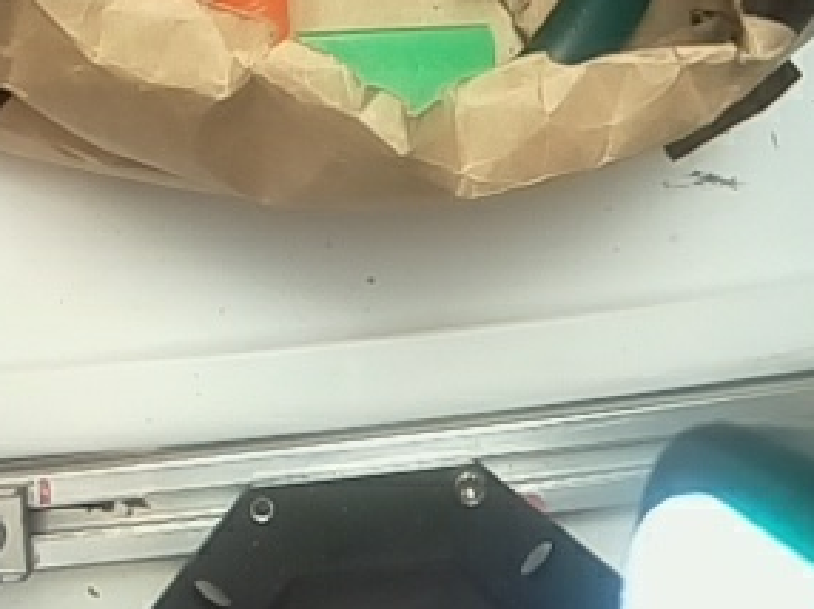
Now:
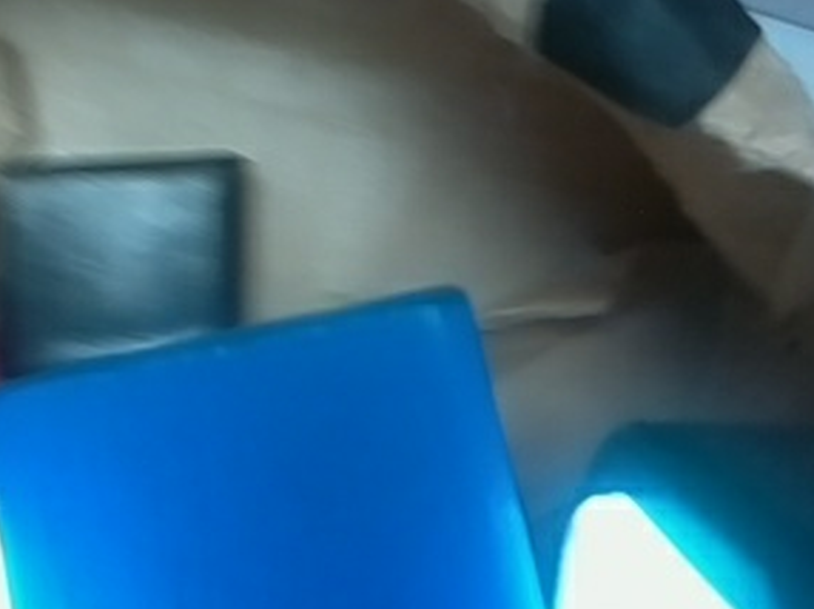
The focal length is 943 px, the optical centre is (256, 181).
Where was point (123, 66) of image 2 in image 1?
out of view
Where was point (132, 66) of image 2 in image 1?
out of view
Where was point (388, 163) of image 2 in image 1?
out of view
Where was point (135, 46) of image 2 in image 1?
out of view
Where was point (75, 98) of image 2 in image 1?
out of view
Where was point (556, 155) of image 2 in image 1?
out of view
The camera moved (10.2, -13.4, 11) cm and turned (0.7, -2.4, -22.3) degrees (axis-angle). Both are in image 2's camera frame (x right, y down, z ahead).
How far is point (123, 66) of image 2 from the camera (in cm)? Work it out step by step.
Same point in image 1: out of view, so can't triangulate
Depth ≈ 19.8 cm
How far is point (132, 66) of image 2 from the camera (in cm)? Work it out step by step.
Same point in image 1: out of view, so can't triangulate
Depth ≈ 19.8 cm
